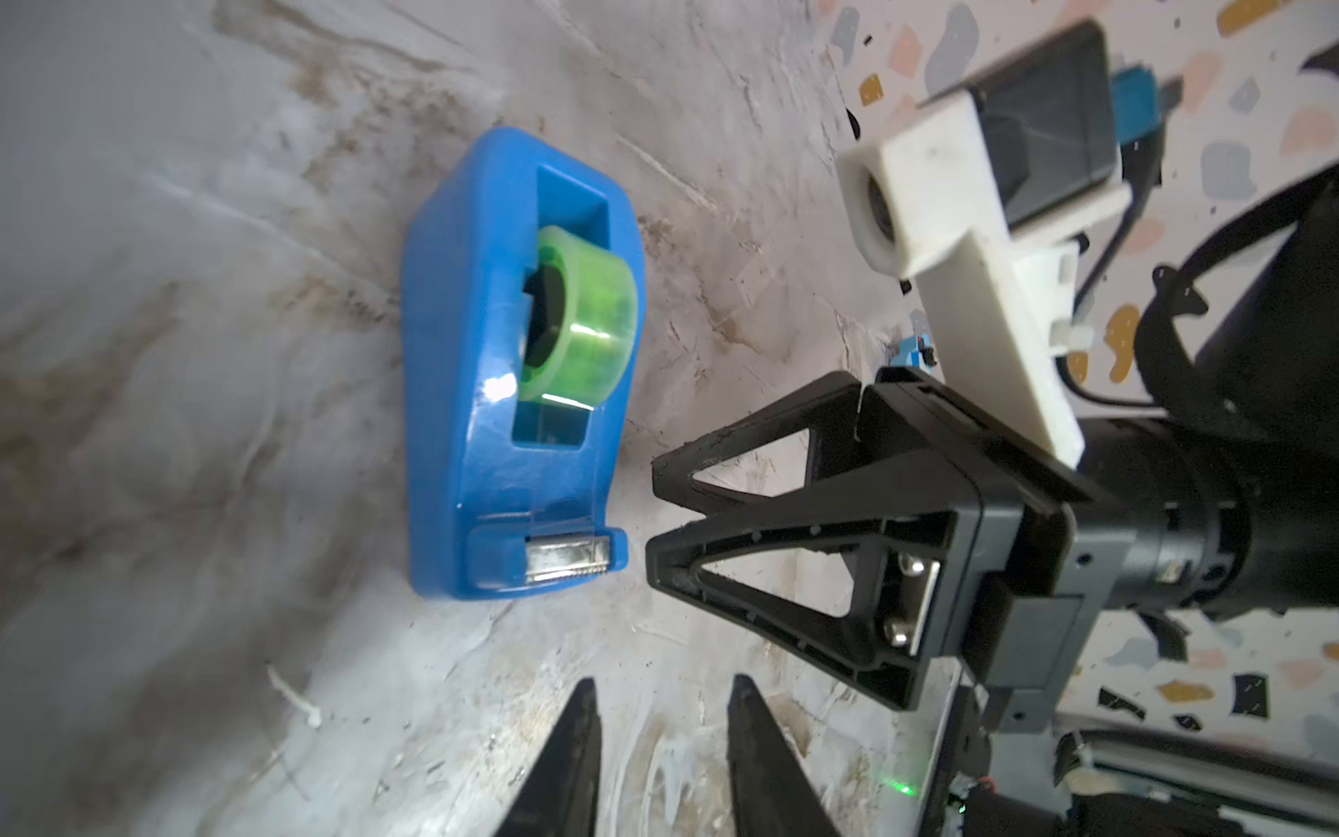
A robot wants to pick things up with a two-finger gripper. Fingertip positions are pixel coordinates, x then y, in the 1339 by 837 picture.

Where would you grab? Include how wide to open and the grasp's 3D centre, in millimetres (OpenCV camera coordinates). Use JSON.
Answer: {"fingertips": [[391, 356], [642, 386]], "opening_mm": 75, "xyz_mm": [-34, -16, 133]}

